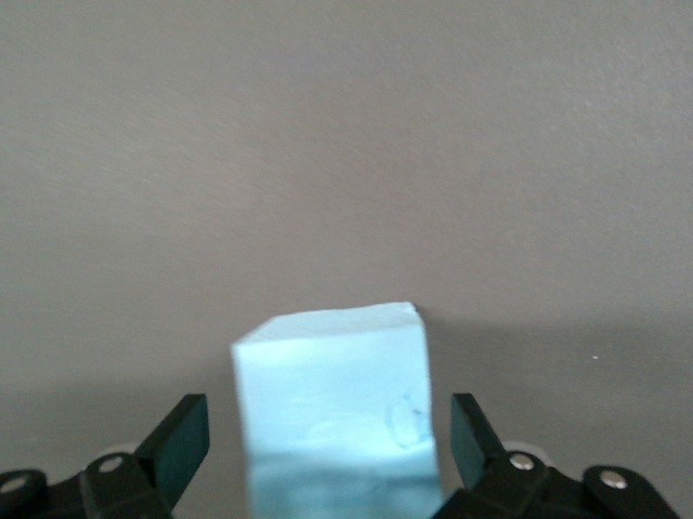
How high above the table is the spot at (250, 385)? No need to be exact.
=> 3 cm
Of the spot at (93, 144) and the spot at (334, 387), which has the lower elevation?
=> The spot at (93, 144)
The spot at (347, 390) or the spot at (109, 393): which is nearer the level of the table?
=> The spot at (109, 393)
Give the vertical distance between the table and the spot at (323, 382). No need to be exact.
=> 3 cm
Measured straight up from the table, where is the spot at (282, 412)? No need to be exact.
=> 3 cm
